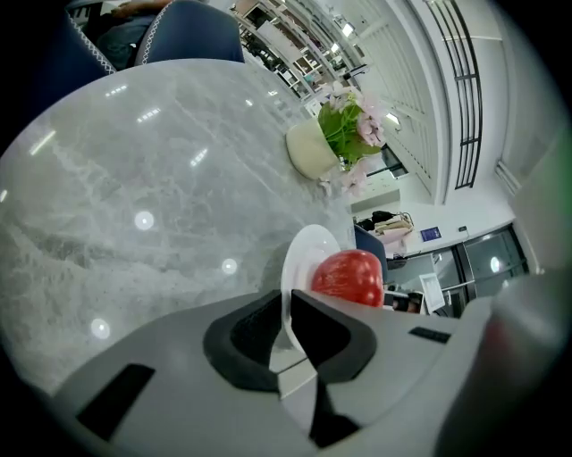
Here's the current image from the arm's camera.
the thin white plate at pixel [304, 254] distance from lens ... 14.6 cm
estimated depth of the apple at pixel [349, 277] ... 12.0 cm
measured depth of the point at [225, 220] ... 12.4 cm
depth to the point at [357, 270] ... 12.0 cm
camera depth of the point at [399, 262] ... 215.9 cm
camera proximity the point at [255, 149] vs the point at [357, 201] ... the point at [255, 149]
